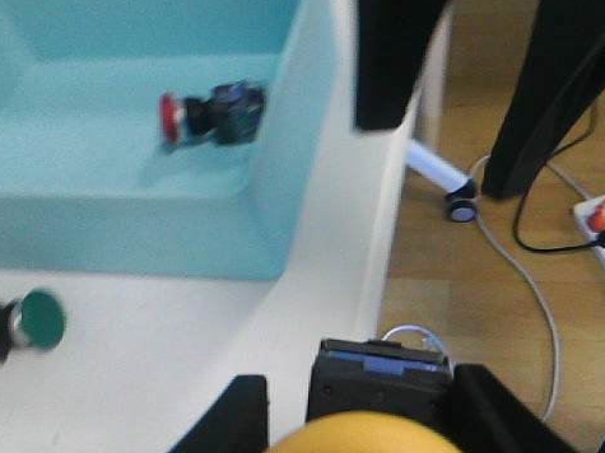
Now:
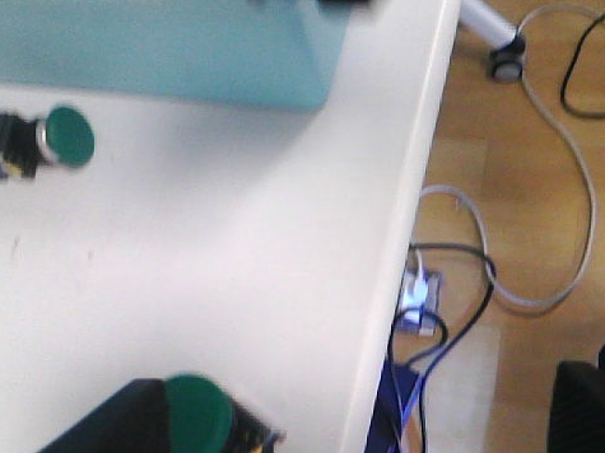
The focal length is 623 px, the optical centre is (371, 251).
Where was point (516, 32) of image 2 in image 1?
[467, 177]
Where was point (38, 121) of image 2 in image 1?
[13, 306]
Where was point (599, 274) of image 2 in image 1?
[569, 406]
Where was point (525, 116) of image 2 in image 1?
[483, 253]
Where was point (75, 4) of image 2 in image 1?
[54, 207]
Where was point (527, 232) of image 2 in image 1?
[495, 365]
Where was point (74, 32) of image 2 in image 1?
[52, 228]
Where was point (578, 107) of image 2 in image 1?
[531, 243]
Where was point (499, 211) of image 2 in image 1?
[467, 346]
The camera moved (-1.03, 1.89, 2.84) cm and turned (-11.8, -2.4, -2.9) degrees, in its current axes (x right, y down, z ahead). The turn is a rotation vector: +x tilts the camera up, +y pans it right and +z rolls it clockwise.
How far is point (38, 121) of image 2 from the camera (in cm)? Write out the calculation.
Same point in image 1: (13, 306)
Lens distortion: small
Corrected for the turn = (13, 306) rotated by (11.8, 2.4, 2.9) degrees = (46, 160)
Parallax in y = 160 - 121 = 39 px
Pixels from centre = 160 - 251 = -91 px
Depth = (focal length * move down - pixels from centre * move ahead) / parallax = (623 * 1.89 - (-91) * 2.84) / 39 = (1177.47 - (-258.44)) / 39 = 1435.91 / 39 = 36.8 cm
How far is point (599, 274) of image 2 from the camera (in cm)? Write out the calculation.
Same point in image 1: (569, 406)
Lens distortion: small
Corrected for the turn = (569, 406) rotated by (11.8, 2.4, 2.9) degrees = (587, 286)
Parallax in x = 587 - 599 = -12 px
Pixels from centre = 587 - 371 = 216 px
Depth = (focal length * move right - pixels from centre * move ahead) / parallax = (623 * (-1.03) - 216 * 2.84) / (-12) = (-641.69 - 613.44) / (-12) = -1255.13 / (-12) = 104.6 cm
